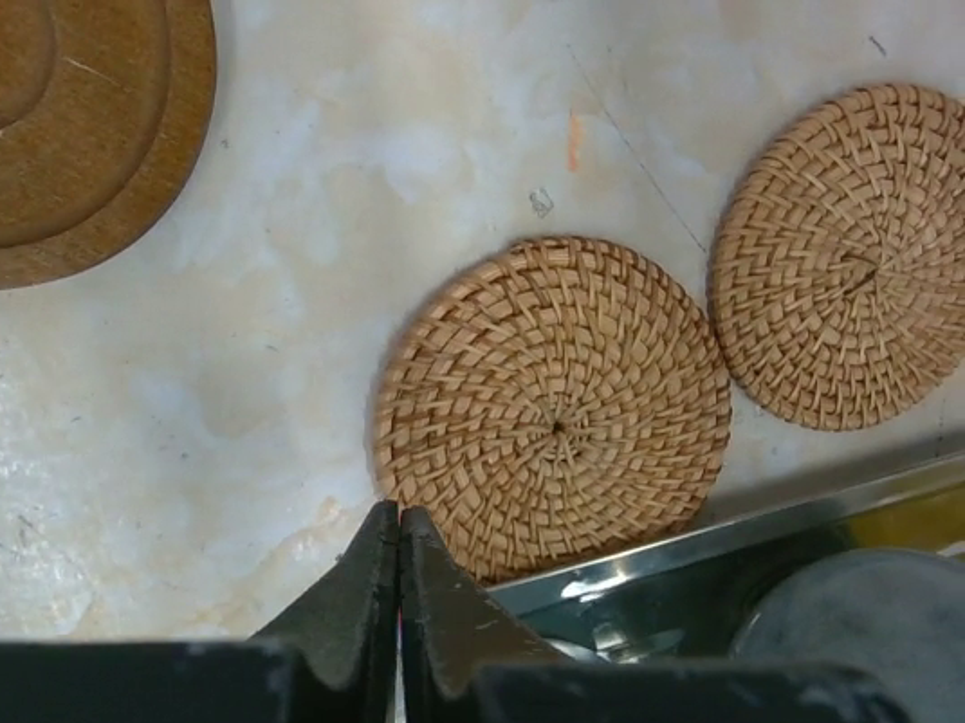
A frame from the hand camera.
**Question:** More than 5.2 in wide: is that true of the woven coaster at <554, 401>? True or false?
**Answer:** false

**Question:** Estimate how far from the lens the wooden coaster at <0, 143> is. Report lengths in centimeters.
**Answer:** 15.5 cm

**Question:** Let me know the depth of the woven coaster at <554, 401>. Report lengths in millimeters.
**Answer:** 200 mm

